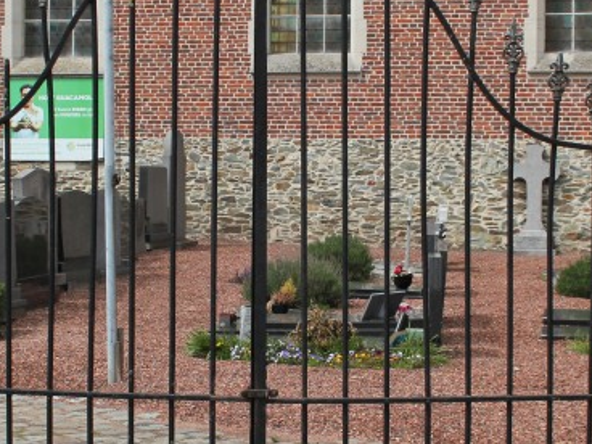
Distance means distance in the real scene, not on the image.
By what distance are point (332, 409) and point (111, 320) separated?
1.64 m

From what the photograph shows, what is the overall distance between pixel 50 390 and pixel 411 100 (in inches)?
601

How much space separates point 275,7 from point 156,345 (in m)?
8.99

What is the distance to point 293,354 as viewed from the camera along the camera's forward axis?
9590 millimetres

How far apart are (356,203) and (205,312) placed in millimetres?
7418

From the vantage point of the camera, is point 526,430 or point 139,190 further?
point 139,190

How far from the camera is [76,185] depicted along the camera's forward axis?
1987 centimetres

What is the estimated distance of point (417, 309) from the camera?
37.6 feet

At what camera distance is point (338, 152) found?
62.9 ft

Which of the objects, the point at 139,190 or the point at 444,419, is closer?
the point at 444,419

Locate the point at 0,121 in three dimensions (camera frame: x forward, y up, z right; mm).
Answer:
(4626, 339, -996)

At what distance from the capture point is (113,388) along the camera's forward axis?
30.1 feet

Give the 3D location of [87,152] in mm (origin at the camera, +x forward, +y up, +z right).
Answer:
(18379, 939, -2795)

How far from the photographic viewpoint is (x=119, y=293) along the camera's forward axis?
44.4 ft

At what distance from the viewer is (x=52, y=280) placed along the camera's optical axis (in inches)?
185

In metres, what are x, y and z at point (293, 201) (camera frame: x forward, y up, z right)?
(18.69, 0.27, -0.03)

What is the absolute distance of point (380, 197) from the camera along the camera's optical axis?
739 inches

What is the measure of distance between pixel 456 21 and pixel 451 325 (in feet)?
29.4

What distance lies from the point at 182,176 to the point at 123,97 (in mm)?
1401

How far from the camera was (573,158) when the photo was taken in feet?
61.1
